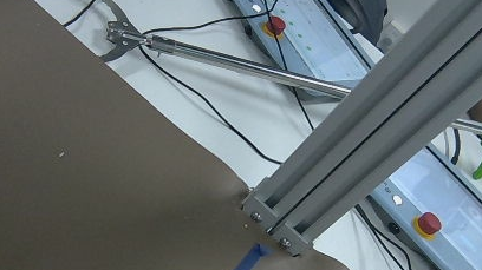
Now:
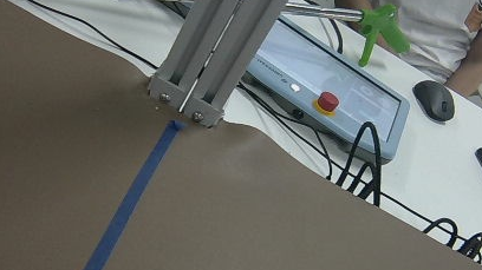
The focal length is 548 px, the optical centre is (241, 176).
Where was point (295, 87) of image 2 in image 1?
[398, 200]
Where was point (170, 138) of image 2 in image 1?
[252, 262]
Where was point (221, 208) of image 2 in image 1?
out of view
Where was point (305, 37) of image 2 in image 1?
hidden
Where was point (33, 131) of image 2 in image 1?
[118, 237]
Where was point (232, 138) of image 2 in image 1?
out of view
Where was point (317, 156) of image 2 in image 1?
out of view
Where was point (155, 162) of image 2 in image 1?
out of view
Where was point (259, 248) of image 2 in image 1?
out of view
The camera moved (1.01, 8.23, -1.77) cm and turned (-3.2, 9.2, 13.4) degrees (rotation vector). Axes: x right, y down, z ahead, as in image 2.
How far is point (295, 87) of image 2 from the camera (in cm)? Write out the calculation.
Same point in image 1: (398, 200)
Lens distortion: small
Without the rotation = (398, 200) rotated by (3.2, -9.2, -13.4) degrees = (305, 143)
Parallax in y = 143 - 87 = 56 px
Pixels from centre = 143 - 176 = -33 px
Depth = (focal length * move down - pixels from centre * move ahead) / parallax = (548 * 8.23 - (-33) * (-1.77)) / 56 = (4510.04 - 58.41) / 56 = 4451.63 / 56 = 79.5 cm
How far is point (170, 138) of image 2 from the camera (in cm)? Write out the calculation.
Same point in image 1: (252, 262)
Lens distortion: small
Without the rotation = (252, 262) rotated by (3.2, -9.2, -13.4) degrees = (181, 237)
Parallax in y = 237 - 138 = 99 px
Pixels from centre = 237 - 176 = 61 px
Depth = (focal length * move down - pixels from centre * move ahead) / parallax = (548 * 8.23 - 61 * (-1.77)) / 99 = (4510.04 - (-107.97)) / 99 = 4618.01 / 99 = 46.6 cm
